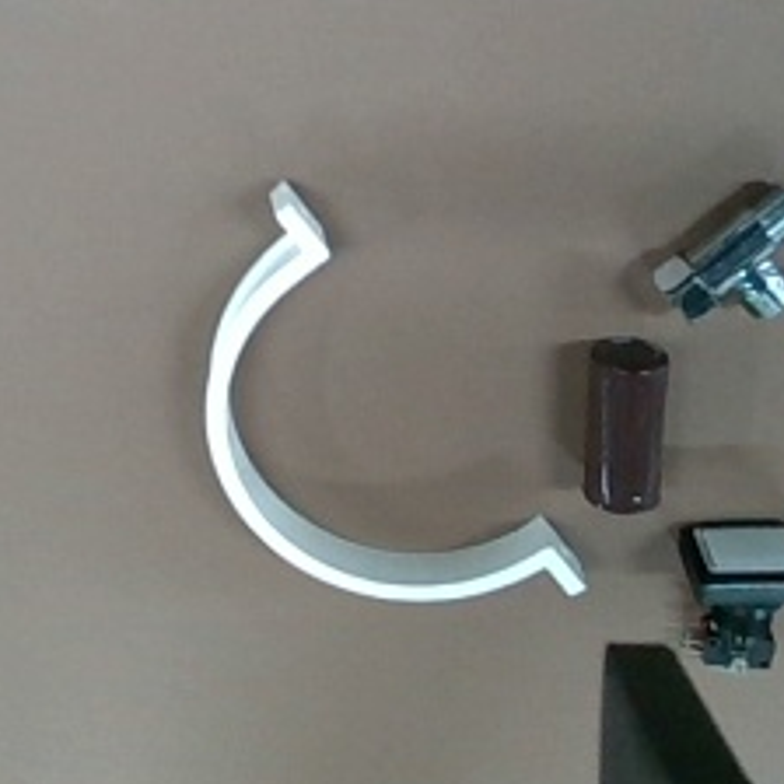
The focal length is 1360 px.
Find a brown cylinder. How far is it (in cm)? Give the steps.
Pixel: (631, 369)
Edges: (622, 512), (629, 338)
Apparent size = sqrt((629 - 622)**2 + (512 - 338)**2) = 174 px
Actual size ~ 6.7 cm
Depth = focal length * actual size / apparent size = 1360 * 6.7 / 174 = 52.4 cm
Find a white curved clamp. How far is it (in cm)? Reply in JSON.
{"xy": [390, 575], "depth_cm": 53.5}
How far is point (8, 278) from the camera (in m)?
0.514
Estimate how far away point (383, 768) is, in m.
0.585
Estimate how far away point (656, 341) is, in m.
0.521
